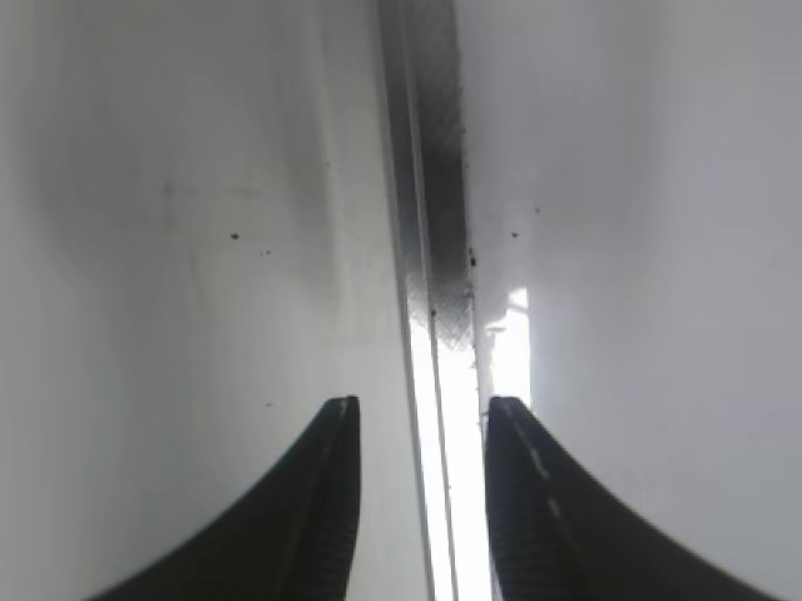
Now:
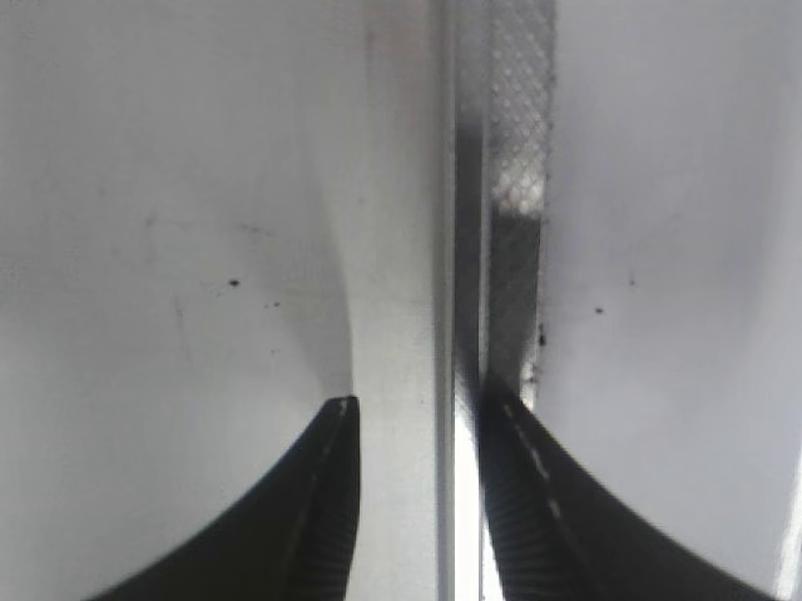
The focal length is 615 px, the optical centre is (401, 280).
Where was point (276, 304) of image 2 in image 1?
[267, 253]
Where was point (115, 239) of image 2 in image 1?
[141, 206]
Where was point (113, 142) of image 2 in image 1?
[137, 129]
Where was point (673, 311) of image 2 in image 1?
[581, 239]
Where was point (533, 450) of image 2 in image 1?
on the gripper
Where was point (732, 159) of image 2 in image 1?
[611, 113]
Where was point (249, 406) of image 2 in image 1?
[251, 339]
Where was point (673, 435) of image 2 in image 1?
[595, 345]
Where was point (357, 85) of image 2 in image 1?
[318, 74]
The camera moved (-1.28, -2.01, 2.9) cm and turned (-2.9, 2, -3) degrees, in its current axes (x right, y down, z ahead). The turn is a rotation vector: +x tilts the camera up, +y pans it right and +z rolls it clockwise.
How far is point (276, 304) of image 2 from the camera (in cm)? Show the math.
In image 1: (267, 253)
Lens distortion: small
With the camera's turn undone = (267, 253) rotated by (2.9, -2, 3) degrees = (246, 214)
Shift in y = 214 − 304 = -90 px
Pixels from centre = 214 − 280 = -66 px
Depth = (focal length × move down − pixels from centre × move ahead) / shift = (615 × (-2.01) − (-66) × 2.9) / (-90) = (-1236.15 − (-191.4)) / (-90) = -1044.75 / (-90) = 11.6 cm
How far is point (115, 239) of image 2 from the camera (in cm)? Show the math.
In image 1: (141, 206)
Lens distortion: small
With the camera's turn undone = (141, 206) rotated by (2.9, -2, 3) degrees = (118, 158)
Shift in y = 158 − 239 = -81 px
Pixels from centre = 158 − 280 = -122 px
Depth = (focal length × move down − pixels from centre × move ahead) / shift = (615 × (-2.01) − (-122) × 2.9) / (-81) = (-1236.15 − (-353.8)) / (-81) = -882.35 / (-81) = 10.9 cm
